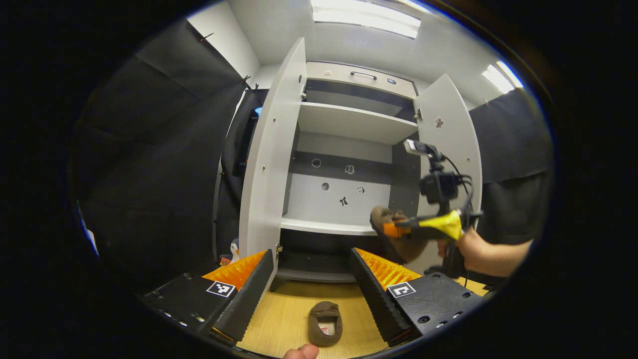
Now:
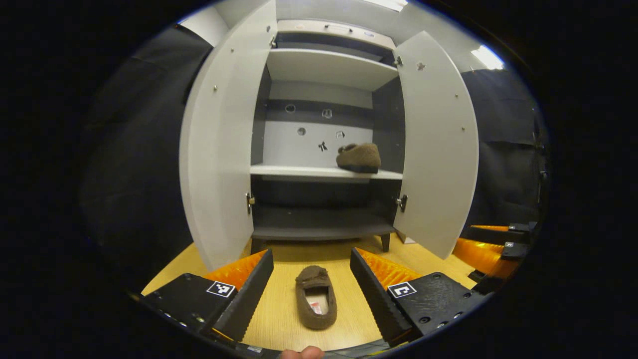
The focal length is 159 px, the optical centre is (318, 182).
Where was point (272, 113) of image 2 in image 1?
[299, 166]
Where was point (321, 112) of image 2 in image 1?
[344, 168]
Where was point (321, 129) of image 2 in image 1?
[343, 185]
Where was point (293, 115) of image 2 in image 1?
[318, 170]
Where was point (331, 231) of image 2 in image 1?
[345, 277]
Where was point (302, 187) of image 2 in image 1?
[322, 235]
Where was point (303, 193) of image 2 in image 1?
[322, 240]
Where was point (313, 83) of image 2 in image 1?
[338, 137]
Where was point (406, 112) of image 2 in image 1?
[421, 172]
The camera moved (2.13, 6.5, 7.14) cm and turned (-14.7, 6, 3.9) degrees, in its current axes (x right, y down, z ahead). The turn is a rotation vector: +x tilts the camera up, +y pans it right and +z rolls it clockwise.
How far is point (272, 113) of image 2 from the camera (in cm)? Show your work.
Same point in image 1: (299, 166)
Lens distortion: too large to triangulate
Estimated depth ≈ 56.4 cm
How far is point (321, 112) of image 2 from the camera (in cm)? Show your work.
Same point in image 1: (344, 168)
Lens distortion: too large to triangulate
Estimated depth ≈ 59.1 cm
